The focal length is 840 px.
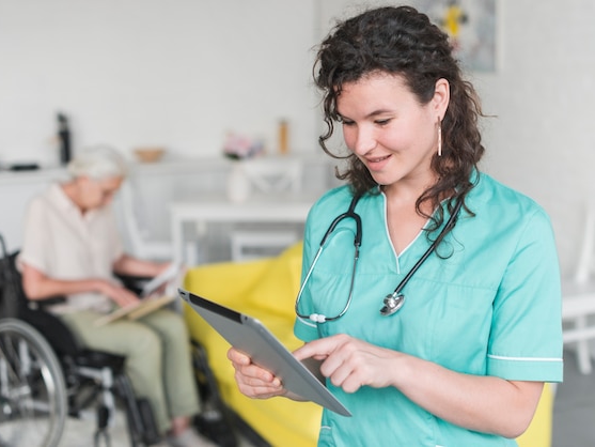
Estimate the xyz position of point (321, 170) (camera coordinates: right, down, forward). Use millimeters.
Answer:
(176, -395, 6249)

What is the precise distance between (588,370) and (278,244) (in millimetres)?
1932

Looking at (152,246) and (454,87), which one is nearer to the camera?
(454,87)

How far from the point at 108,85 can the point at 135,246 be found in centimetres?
148

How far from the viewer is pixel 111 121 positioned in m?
5.98

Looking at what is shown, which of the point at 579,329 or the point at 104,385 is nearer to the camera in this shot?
the point at 104,385

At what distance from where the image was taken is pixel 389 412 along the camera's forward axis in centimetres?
127

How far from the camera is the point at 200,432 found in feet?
10.9

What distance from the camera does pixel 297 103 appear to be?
6.46m

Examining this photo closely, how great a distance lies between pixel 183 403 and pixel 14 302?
0.76 m

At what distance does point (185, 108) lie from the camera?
20.2 ft

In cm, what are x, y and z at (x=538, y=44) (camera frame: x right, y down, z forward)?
(126, -93, 434)

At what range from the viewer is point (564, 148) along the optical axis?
4.23 meters

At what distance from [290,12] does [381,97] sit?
538 cm

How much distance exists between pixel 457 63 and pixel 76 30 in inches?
197

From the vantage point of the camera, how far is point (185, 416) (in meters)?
3.31

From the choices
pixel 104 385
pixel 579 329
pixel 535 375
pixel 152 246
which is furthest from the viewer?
pixel 152 246

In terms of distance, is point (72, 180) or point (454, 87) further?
point (72, 180)

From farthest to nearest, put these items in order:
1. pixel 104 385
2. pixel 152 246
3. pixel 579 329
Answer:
1. pixel 152 246
2. pixel 579 329
3. pixel 104 385

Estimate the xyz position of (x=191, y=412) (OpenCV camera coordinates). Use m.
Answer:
(-0.42, 0.74, 3.30)

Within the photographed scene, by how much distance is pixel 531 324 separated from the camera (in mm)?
1156

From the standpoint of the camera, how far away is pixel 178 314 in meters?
3.46

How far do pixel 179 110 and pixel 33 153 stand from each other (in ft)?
3.55
